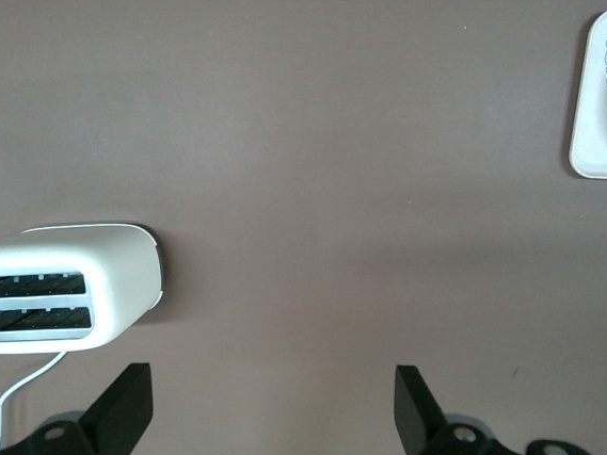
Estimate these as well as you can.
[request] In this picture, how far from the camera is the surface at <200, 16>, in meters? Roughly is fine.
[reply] roughly 0.56 meters
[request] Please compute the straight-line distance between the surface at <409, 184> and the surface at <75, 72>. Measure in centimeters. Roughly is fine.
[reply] roughly 49 centimeters
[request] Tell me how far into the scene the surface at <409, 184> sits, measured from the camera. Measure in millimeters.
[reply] roughly 590 millimeters
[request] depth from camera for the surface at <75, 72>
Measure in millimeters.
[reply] roughly 573 millimeters
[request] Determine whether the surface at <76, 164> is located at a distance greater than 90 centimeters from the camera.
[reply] no
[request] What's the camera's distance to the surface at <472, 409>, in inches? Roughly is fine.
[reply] roughly 25 inches
